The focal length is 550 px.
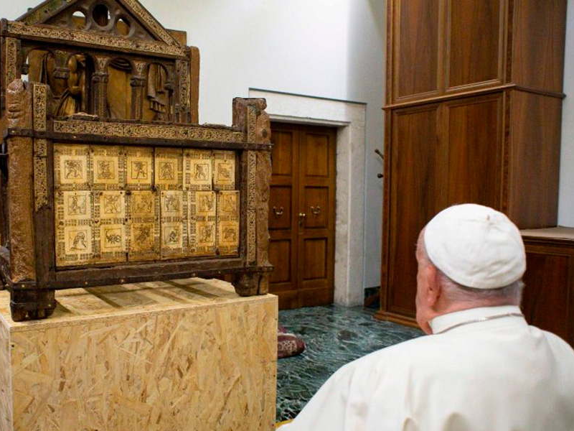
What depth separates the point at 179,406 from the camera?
6.90 feet

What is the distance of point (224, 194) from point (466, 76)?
3.54 m

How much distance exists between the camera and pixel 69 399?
1.88 m

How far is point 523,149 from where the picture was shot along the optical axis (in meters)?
4.77

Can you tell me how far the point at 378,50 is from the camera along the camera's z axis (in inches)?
266

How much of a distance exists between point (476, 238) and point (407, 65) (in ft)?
15.3

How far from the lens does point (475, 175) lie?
4.98 metres

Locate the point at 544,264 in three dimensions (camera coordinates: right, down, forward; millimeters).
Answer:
(1947, 372, 4275)

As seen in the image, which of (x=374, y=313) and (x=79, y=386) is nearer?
(x=79, y=386)

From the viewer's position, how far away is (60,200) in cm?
190

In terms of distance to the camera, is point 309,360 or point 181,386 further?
point 309,360

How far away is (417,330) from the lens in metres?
5.45

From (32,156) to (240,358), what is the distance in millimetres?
1122

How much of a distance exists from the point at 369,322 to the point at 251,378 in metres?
3.68

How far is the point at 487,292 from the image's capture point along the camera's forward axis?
4.06 feet

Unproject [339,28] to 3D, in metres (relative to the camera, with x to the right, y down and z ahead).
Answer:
(0.59, -2.15, 6.36)

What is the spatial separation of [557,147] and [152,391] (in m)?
4.38

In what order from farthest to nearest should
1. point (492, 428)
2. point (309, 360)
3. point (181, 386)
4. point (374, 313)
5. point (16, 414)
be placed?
point (374, 313) → point (309, 360) → point (181, 386) → point (16, 414) → point (492, 428)

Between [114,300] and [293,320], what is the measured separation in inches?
150

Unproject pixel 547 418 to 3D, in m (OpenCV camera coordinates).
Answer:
(0.54, 0.42, 1.18)

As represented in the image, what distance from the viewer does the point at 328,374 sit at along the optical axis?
4199mm

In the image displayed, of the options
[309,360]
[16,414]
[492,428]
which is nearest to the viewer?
[492,428]

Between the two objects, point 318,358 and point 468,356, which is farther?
point 318,358
